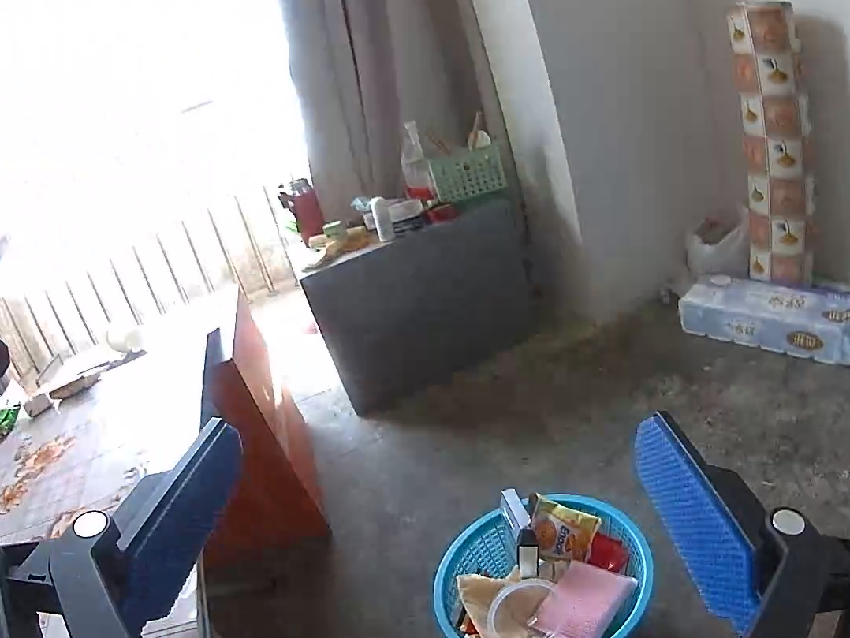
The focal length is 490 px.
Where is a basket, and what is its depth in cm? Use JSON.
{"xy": [468, 173], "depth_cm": 123.3}
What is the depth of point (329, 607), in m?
0.706
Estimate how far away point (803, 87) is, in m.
0.820
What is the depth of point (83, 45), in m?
1.699
